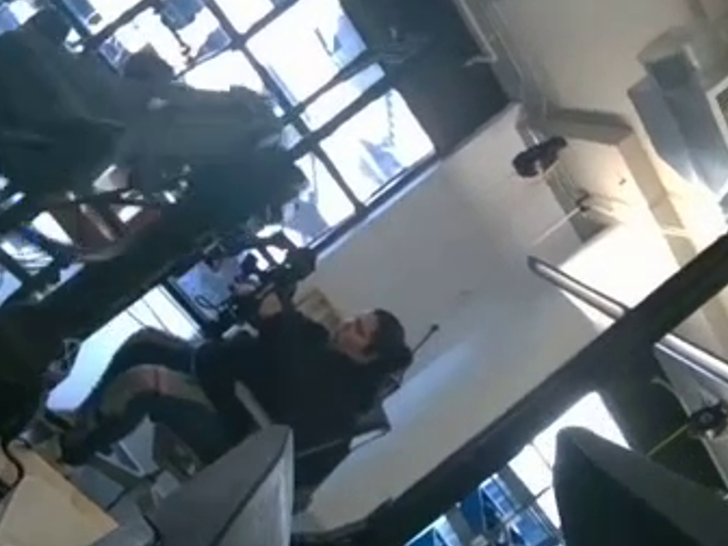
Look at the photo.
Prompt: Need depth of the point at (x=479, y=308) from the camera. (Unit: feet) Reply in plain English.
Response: In camera coordinates, the point at (x=479, y=308) has a depth of 17 ft.

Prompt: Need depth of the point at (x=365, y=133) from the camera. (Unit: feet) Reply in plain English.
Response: In camera coordinates, the point at (x=365, y=133) has a depth of 16 ft.

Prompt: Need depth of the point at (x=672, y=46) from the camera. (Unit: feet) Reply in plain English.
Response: In camera coordinates, the point at (x=672, y=46) has a depth of 9 ft.

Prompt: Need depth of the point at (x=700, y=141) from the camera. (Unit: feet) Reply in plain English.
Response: In camera coordinates, the point at (x=700, y=141) has a depth of 10 ft.

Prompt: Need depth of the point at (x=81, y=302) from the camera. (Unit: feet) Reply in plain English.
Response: In camera coordinates, the point at (x=81, y=302) has a depth of 2 ft.

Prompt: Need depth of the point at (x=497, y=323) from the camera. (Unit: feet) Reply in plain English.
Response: In camera coordinates, the point at (x=497, y=323) has a depth of 17 ft.

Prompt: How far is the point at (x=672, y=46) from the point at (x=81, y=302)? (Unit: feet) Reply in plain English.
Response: The point at (x=81, y=302) lies at a distance from the point at (x=672, y=46) of about 10 ft.

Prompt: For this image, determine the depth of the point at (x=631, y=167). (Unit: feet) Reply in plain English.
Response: The picture puts the point at (x=631, y=167) at a depth of 14 ft.

